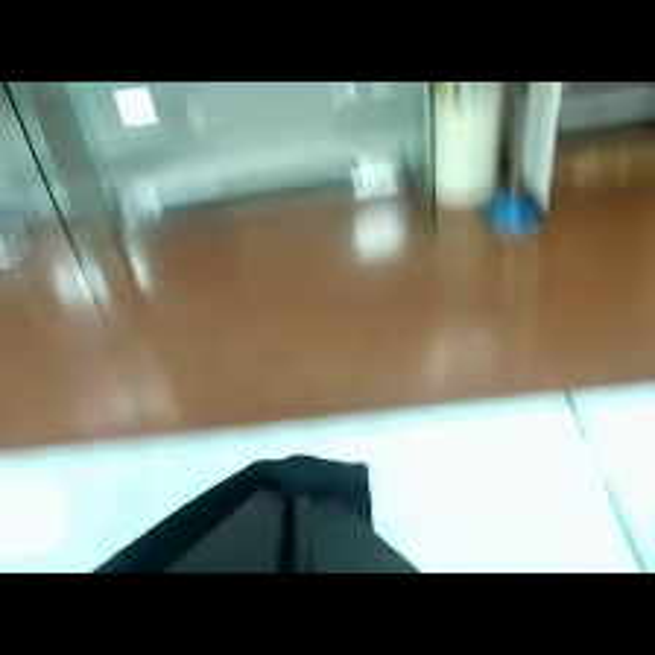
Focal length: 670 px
The point at (171, 448) is how far from the camera?
Answer:
0.864 m.
The point at (519, 252) is how far from the camera?
Answer:
1.065 m.
The point at (384, 282) is how far from the camera?
Answer:
1.058 m.
